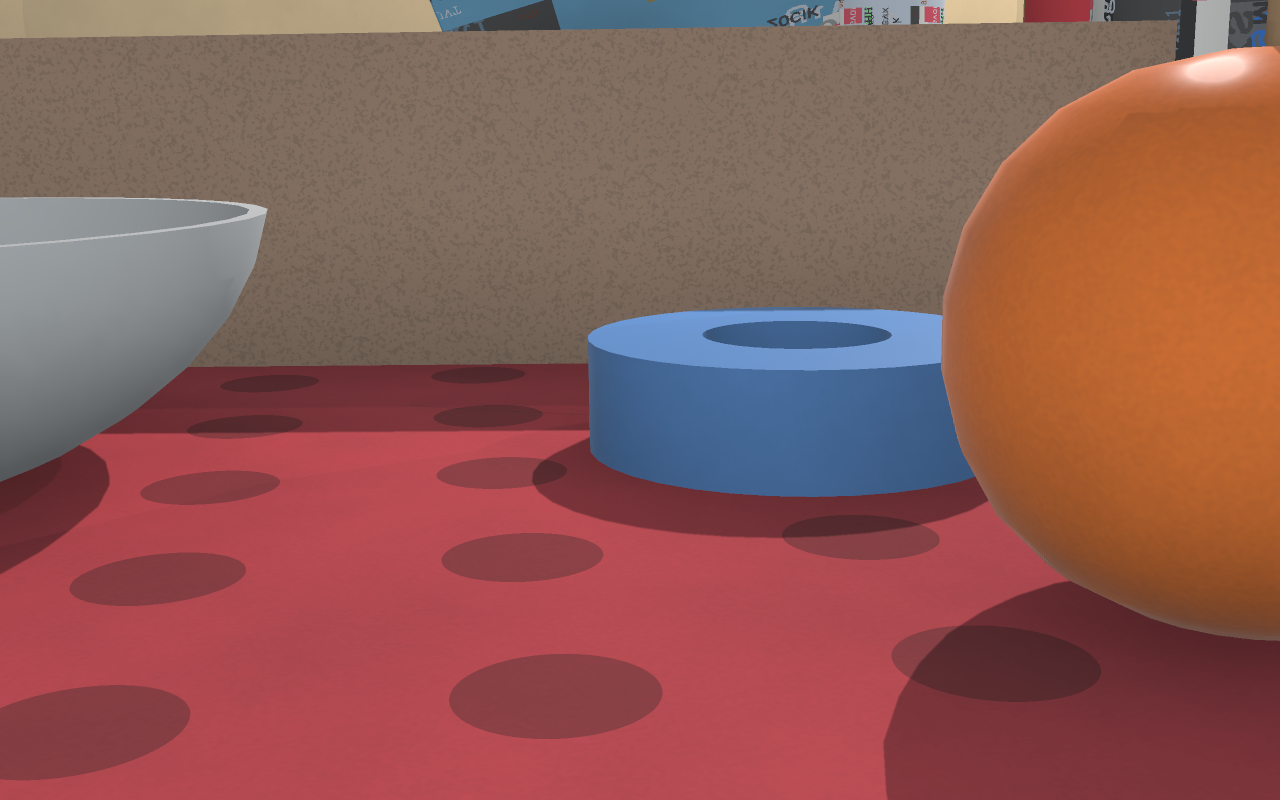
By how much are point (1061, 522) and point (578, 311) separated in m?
0.195

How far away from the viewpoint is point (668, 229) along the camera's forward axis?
0.320 meters

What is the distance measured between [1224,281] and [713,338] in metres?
0.131

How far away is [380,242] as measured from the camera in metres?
0.322

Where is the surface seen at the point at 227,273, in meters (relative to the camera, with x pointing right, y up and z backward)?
(-0.062, 0.019, -0.211)

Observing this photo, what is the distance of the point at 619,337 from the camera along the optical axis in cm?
23.8

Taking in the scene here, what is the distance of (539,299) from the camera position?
324 mm

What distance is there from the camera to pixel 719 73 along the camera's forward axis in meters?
0.313

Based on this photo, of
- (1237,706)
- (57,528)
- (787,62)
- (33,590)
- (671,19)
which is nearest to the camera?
(1237,706)

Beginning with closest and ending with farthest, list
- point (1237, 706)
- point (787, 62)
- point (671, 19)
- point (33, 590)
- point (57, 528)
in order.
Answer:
point (1237, 706) → point (33, 590) → point (57, 528) → point (787, 62) → point (671, 19)

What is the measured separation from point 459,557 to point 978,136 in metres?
0.183

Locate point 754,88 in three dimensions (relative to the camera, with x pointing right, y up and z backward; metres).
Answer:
(0.025, 0.069, -0.313)

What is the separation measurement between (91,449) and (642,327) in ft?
0.323

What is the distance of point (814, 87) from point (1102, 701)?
20.4cm

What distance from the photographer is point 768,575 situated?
0.173 metres

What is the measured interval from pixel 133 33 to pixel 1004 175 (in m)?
0.856

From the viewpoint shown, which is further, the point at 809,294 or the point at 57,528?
the point at 809,294

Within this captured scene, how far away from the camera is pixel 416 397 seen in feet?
0.946

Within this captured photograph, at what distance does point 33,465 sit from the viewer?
0.690 feet

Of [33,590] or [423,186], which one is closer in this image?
[33,590]

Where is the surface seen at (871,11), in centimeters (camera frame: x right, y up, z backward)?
(11.9, 19.9, -72.1)

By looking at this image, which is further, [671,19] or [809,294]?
[671,19]

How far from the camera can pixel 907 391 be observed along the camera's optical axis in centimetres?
20.8
